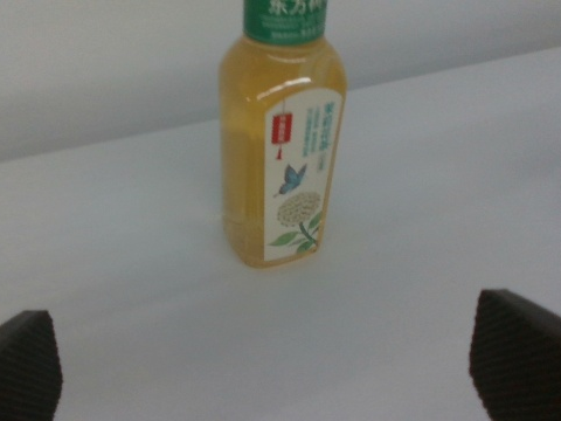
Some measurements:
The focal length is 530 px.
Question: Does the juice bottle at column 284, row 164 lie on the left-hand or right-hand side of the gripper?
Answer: Right

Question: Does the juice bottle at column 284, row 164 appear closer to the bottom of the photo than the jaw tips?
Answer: No

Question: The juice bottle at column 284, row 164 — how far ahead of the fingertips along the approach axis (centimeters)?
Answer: 17.5 centimetres

